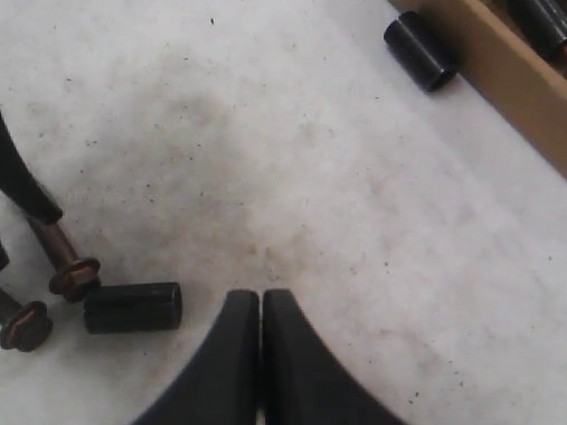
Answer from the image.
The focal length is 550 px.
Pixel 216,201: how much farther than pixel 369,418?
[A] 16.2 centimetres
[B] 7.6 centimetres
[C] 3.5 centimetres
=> [A]
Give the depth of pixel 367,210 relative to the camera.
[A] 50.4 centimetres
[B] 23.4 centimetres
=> [B]
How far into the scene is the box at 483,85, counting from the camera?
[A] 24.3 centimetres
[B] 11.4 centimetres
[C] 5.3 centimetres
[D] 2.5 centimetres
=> [A]
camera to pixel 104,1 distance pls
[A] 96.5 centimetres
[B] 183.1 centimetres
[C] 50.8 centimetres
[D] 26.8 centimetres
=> [D]
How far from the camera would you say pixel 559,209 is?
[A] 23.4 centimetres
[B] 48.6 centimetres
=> [A]
